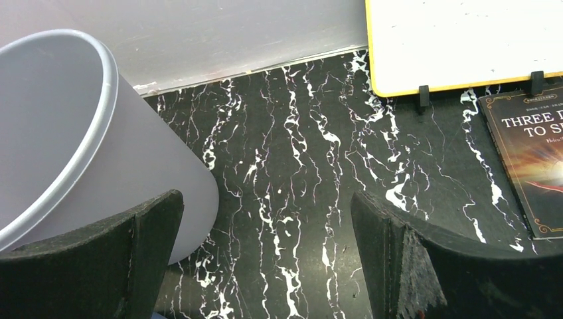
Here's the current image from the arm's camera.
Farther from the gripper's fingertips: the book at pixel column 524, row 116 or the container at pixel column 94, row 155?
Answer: book
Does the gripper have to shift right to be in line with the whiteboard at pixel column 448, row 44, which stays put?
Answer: yep
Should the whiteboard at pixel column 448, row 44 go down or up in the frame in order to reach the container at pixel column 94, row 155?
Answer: down
